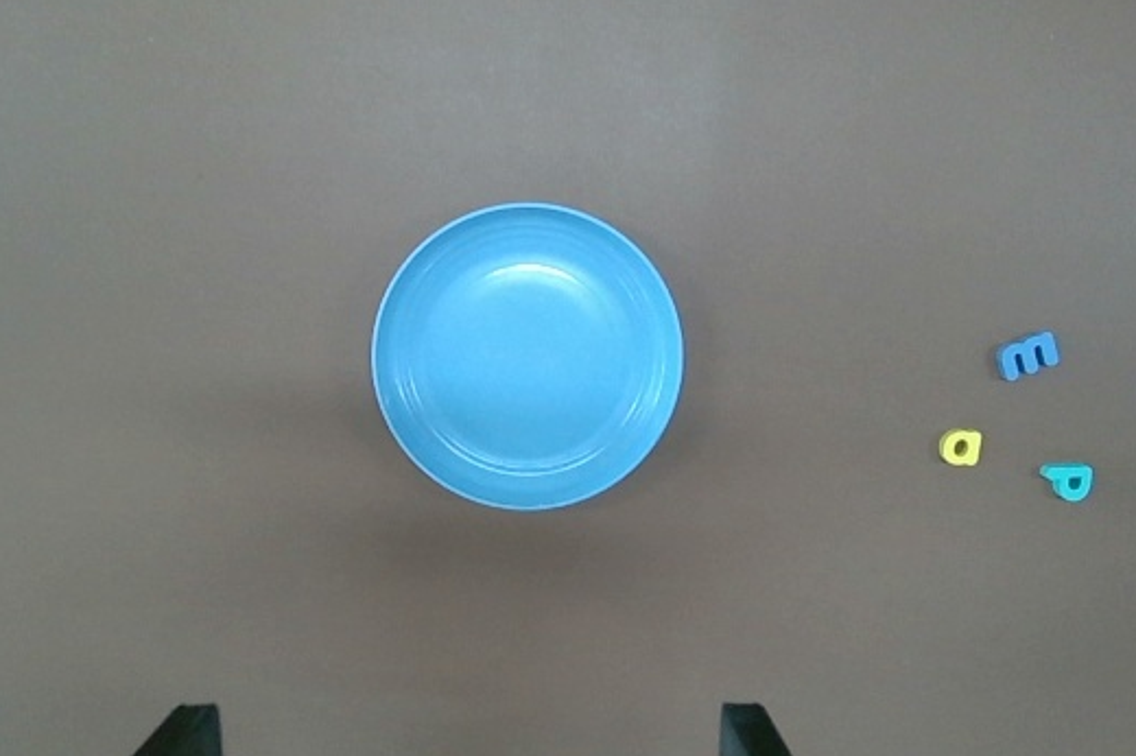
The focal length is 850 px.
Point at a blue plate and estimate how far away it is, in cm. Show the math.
Pixel: (527, 328)
Edges: (374, 356), (682, 356)
Apparent size = 682 − 374 = 308 px
Physical size ≈ 19.5 cm
Distance from the camera = focal length × physical size ÷ apparent size = 850 × 19.5 ÷ 308 = 53.8 cm
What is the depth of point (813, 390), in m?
0.568
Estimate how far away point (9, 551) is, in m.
0.584
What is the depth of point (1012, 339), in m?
0.563
